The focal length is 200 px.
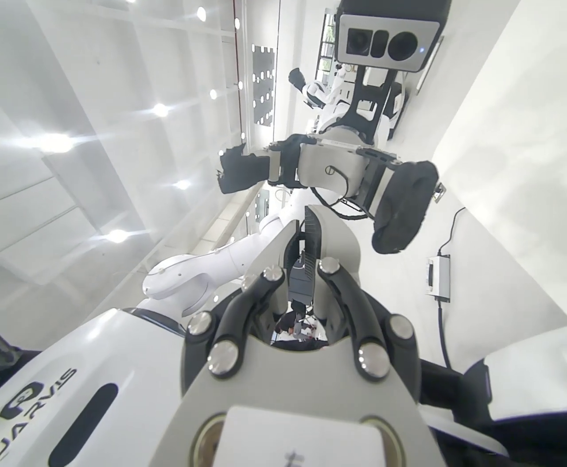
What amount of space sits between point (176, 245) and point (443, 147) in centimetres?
606.2

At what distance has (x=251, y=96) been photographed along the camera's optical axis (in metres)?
6.371

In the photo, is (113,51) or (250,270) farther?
(113,51)

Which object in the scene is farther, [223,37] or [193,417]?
[223,37]

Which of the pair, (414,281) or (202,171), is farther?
(202,171)

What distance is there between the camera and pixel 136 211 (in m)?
4.220

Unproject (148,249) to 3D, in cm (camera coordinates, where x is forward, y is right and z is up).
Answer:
(460.8, -356.3, -73.3)

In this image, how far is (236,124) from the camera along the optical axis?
6407 mm

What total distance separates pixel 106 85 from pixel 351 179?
518.3 centimetres

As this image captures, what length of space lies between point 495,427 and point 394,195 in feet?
2.530

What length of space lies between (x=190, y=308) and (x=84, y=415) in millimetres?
233

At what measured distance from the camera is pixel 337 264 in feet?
0.285

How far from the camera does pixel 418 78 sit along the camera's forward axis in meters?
2.222

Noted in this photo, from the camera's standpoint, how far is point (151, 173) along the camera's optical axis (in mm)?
4294

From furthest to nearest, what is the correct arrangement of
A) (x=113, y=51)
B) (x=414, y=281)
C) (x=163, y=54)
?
1. (x=163, y=54)
2. (x=113, y=51)
3. (x=414, y=281)

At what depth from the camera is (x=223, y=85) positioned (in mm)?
5564

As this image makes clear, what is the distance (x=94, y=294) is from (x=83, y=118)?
3290 millimetres

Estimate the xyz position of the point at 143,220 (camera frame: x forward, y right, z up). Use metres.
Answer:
(4.381, -3.486, -0.057)

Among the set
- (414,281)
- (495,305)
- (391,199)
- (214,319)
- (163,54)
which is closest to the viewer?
(214,319)

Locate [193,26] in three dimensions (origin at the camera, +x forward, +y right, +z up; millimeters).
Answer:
(4464, -2412, 4349)

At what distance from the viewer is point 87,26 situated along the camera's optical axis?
3.023 m

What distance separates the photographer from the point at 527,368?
17.93 inches

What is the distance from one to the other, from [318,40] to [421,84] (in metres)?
4.759
